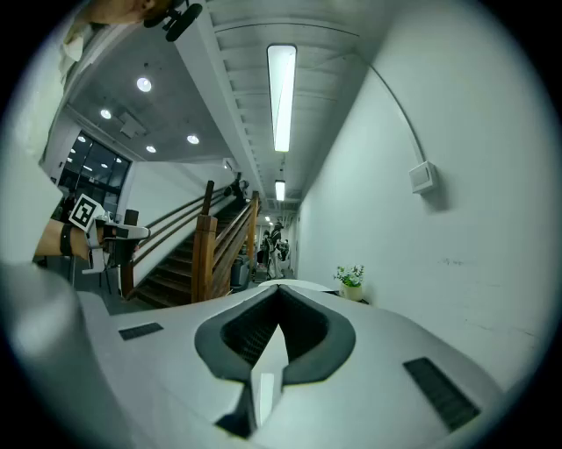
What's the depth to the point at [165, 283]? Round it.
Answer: 1.5m
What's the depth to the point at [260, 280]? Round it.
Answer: 3.0m
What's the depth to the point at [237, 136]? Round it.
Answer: 1.4m
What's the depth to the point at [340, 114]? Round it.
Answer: 1.0m
